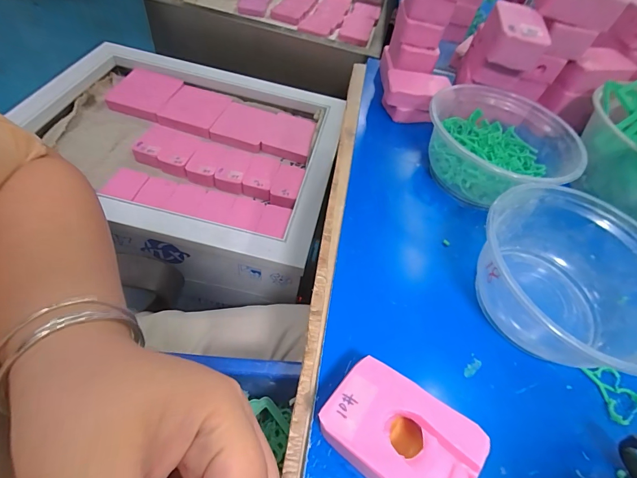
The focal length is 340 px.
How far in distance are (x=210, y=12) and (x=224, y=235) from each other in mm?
530

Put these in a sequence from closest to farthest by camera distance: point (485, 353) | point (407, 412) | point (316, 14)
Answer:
point (407, 412) < point (485, 353) < point (316, 14)

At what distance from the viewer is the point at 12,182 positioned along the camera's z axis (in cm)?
21.7

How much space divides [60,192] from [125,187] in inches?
12.24

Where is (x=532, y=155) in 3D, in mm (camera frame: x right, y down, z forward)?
(209, -82, 328)

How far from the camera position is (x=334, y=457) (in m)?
0.181

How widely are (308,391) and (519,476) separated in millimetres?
126

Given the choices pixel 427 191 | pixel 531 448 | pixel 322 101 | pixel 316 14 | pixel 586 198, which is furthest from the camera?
pixel 316 14

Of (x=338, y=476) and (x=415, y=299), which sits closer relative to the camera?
(x=338, y=476)

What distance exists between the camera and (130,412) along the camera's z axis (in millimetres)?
111

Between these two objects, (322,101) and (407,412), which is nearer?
(407,412)

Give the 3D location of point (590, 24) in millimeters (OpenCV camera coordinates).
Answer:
(269, -212, 333)

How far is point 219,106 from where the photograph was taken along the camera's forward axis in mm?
639

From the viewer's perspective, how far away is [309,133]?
2.005 feet

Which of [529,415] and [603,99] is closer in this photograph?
[529,415]

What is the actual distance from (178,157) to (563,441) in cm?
55.8

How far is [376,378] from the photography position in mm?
179

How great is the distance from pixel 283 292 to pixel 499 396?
13.04 inches

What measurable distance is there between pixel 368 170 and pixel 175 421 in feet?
0.878

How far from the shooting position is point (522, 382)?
222mm

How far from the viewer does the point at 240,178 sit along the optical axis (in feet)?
1.747

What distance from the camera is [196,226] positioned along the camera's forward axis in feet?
1.473

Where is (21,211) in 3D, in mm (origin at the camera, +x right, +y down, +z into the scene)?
(-178, -16, 201)
